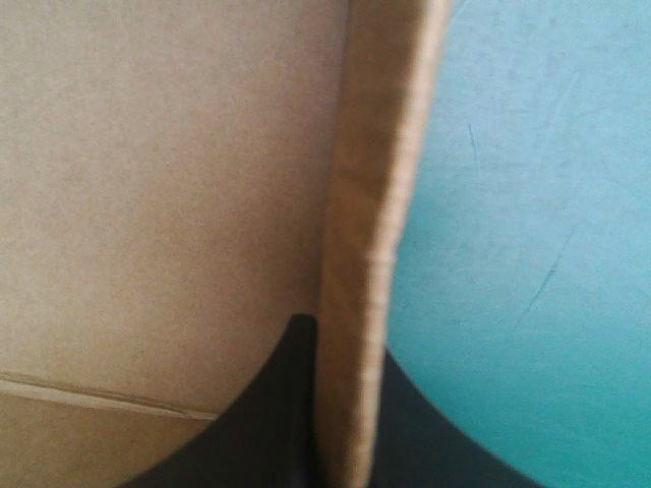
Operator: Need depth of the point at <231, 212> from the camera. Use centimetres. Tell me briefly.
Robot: The point at <231, 212> is at a depth of 17.0 centimetres.
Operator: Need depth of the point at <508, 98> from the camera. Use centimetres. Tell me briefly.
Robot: The point at <508, 98> is at a depth of 16.7 centimetres.
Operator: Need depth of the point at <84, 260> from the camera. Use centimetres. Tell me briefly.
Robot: The point at <84, 260> is at a depth of 17.4 centimetres.
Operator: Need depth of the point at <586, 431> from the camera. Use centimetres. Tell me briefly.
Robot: The point at <586, 431> is at a depth of 19.3 centimetres.
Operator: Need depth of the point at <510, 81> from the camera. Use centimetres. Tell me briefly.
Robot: The point at <510, 81> is at a depth of 16.6 centimetres.
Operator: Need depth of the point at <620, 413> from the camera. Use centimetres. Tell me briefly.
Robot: The point at <620, 413> is at a depth of 19.1 centimetres.
